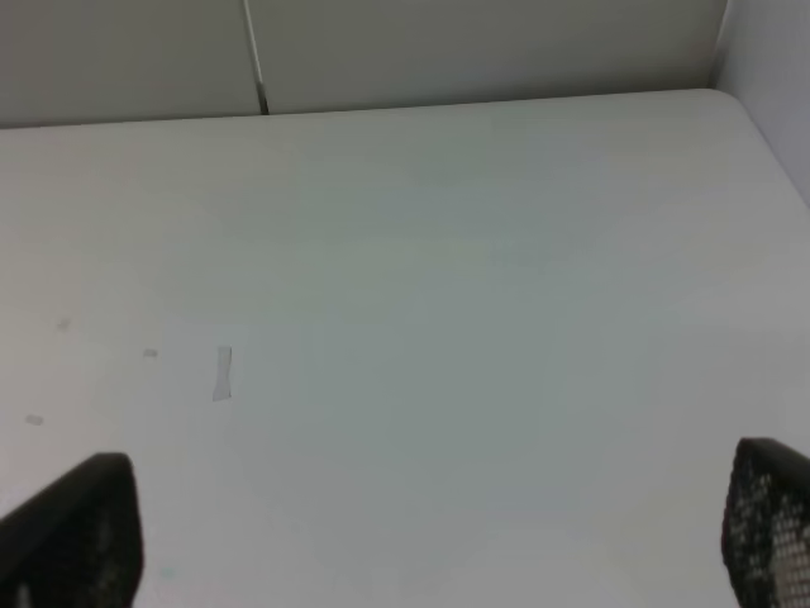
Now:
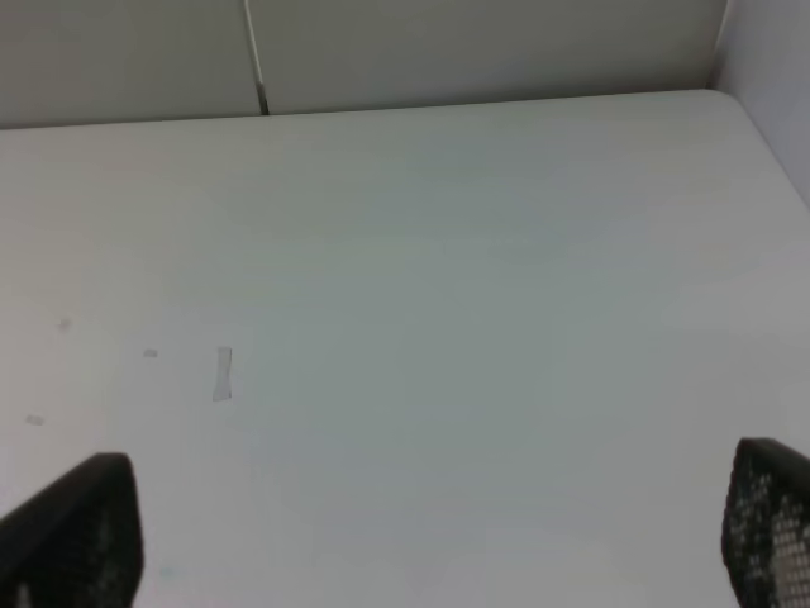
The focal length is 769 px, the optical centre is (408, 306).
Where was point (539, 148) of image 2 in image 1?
[540, 148]
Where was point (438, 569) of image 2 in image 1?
[438, 570]
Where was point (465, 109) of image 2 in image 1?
[465, 108]
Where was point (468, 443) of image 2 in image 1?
[469, 444]
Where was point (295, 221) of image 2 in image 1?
[295, 220]
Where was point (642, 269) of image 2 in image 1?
[642, 268]
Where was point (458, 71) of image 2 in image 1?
[458, 70]
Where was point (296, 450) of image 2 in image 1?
[296, 450]
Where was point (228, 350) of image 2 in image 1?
[227, 350]
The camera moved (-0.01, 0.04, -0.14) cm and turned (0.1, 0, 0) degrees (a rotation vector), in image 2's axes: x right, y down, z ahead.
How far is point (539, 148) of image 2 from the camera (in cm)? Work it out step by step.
In image 1: (540, 148)
Lens distortion: small
Without the rotation = (540, 148) rotated by (-0.1, 0, 0) degrees = (540, 149)
Disparity in x = 540 − 539 = 1 px, too small to triangulate
Estimated depth ≈ 64.2 cm
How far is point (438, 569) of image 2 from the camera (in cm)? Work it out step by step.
In image 1: (438, 570)
Lens distortion: small
Without the rotation = (438, 570) rotated by (-0.1, 0, 0) degrees = (438, 572)
Disparity in y = 572 − 569 = 3 px, too small to triangulate
Estimated depth ≈ 38.6 cm
